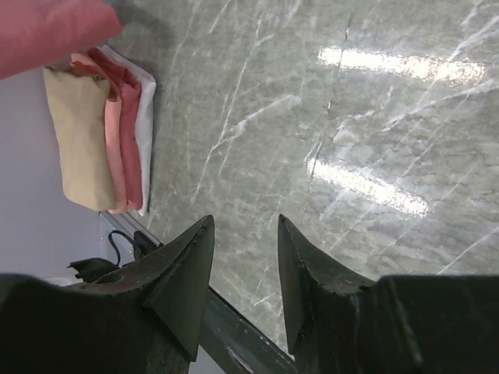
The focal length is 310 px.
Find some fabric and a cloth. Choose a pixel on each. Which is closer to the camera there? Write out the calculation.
Fabric: at (40, 30), depth ≈ 36.8 cm
Cloth: at (76, 97), depth ≈ 47.2 cm
Depths: 36.8 < 47.2
Answer: fabric
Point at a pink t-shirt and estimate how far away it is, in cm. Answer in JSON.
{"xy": [130, 87], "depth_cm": 46.5}
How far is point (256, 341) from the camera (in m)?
0.424
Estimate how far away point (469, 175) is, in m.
0.225
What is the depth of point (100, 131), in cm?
47.1
